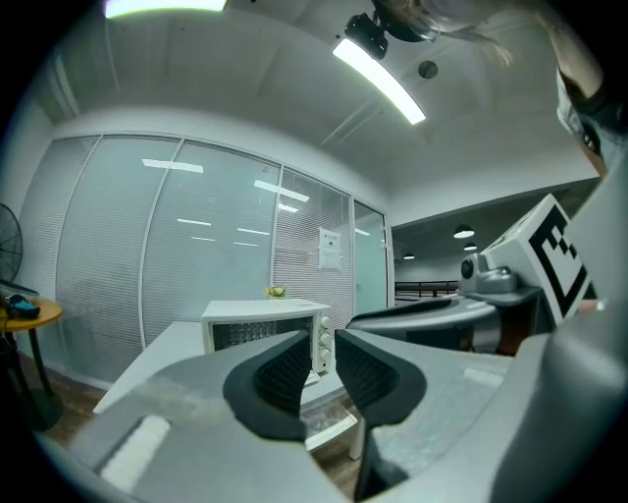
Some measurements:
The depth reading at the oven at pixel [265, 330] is 0.60m.
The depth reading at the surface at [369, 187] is 2.31m.
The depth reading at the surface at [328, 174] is 1.85m.
